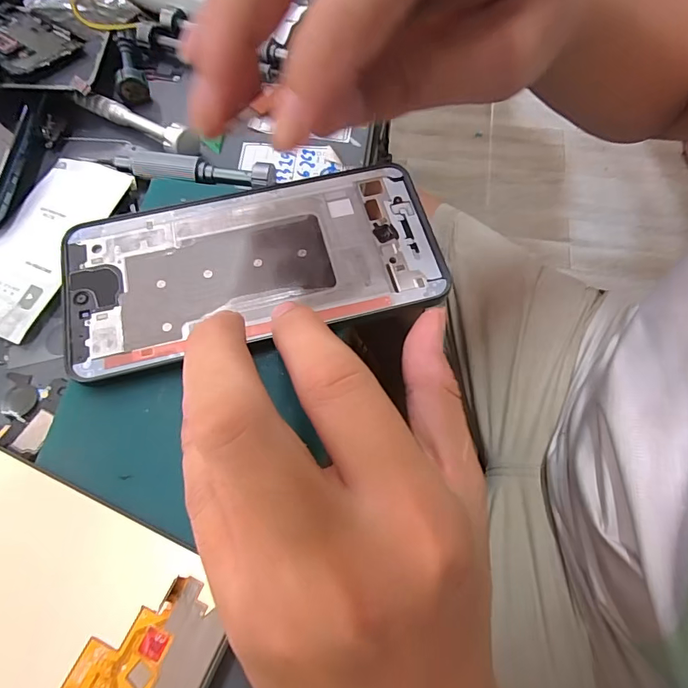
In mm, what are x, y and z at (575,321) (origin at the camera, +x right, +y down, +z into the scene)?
(234, -22, 439)

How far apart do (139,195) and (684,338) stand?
33.7 centimetres

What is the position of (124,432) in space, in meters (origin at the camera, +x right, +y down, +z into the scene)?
(-0.085, 0.034, 0.169)

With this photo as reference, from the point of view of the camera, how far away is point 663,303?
286 mm

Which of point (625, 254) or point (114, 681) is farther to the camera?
point (625, 254)

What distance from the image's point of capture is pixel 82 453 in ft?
0.542

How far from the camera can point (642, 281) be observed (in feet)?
3.361

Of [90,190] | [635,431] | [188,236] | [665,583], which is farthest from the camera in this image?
[635,431]

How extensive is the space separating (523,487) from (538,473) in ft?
0.059

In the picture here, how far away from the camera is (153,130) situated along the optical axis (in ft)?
0.779

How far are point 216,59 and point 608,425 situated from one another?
0.320 metres

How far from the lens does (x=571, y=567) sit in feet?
1.124

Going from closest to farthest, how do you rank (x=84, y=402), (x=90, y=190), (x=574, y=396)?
1. (x=84, y=402)
2. (x=90, y=190)
3. (x=574, y=396)

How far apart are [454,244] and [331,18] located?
37.9 cm

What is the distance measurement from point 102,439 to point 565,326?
1.369ft

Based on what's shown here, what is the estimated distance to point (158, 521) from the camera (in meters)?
0.155

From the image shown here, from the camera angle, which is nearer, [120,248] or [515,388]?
[120,248]

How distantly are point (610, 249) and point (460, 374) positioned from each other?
0.847 m

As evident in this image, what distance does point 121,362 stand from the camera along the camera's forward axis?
0.173 metres

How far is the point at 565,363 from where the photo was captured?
0.420m

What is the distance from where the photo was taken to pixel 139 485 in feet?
0.530

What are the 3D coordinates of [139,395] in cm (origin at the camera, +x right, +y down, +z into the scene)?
(-8.2, 2.1, 17.4)
